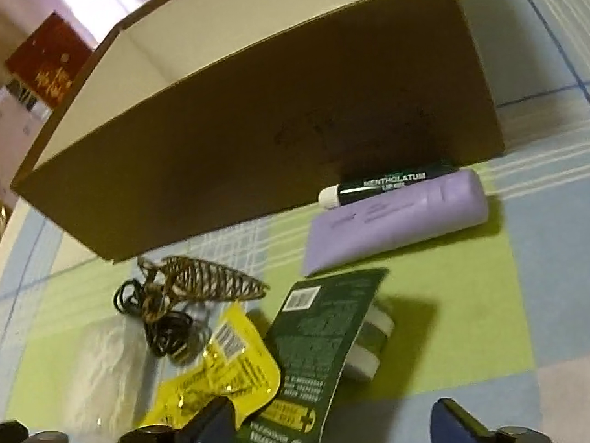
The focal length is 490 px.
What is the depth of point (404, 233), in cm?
24.6
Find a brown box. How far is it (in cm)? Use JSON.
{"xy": [317, 57], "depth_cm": 21.5}
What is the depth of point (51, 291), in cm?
43.9
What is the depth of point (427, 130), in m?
0.251
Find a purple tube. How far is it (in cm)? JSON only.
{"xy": [428, 209], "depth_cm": 23.5}
